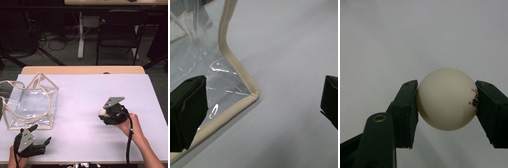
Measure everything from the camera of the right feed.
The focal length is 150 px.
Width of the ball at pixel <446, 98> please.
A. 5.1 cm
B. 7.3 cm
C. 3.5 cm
C. 3.5 cm

